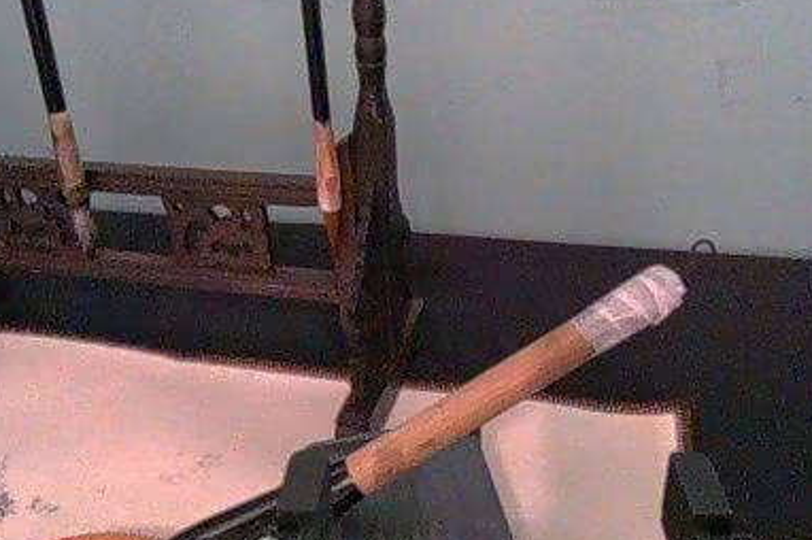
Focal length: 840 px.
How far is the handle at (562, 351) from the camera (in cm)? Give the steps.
Real size ≈ 11.2 cm
Endpoints: (355, 481), (680, 278)
Apparent size = √((680 - 355)² + (481 - 278)²) = 383 px
Distance from the camera = focal length · real size / apparent size = 840 · 11.2 / 383 = 24.6 cm
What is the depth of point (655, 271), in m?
0.252
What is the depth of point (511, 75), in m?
0.481
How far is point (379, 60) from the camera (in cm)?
32.0
